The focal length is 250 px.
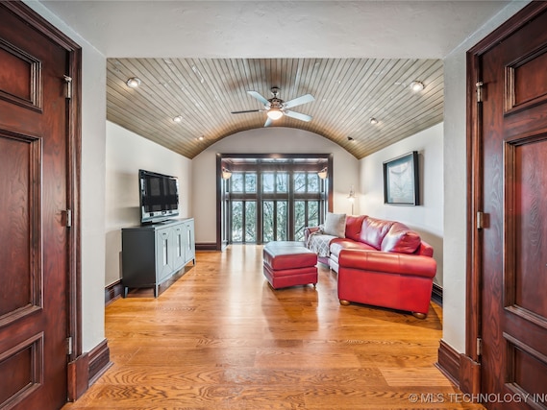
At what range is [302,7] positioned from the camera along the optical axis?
1.37 meters

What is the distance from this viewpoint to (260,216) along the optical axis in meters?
7.64

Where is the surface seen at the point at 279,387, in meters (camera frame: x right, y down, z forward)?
(0.04, 1.25, 1.67)

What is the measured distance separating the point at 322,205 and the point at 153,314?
577 cm

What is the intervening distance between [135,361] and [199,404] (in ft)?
2.48

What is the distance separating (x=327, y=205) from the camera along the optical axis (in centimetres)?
680

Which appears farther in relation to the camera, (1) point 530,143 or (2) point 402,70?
(2) point 402,70

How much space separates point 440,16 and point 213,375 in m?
2.75

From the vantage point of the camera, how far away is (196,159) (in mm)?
6267

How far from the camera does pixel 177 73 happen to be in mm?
2998

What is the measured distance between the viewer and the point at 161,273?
343 cm

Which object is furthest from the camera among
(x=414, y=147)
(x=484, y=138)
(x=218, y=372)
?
(x=414, y=147)

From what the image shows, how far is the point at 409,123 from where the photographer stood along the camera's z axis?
366 centimetres

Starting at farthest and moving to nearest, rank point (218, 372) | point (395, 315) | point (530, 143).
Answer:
1. point (395, 315)
2. point (218, 372)
3. point (530, 143)

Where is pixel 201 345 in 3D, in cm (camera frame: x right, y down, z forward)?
(-63, 124, 217)

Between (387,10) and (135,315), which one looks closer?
(387,10)

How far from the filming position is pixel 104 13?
4.67 ft

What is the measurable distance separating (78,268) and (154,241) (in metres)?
1.75

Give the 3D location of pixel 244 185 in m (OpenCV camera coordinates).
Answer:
(-0.89, -0.60, 7.73)

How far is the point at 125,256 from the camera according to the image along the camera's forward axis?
333cm

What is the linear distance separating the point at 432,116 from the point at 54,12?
12.5 ft

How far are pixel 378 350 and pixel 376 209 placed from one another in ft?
12.0

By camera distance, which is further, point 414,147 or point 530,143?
point 414,147
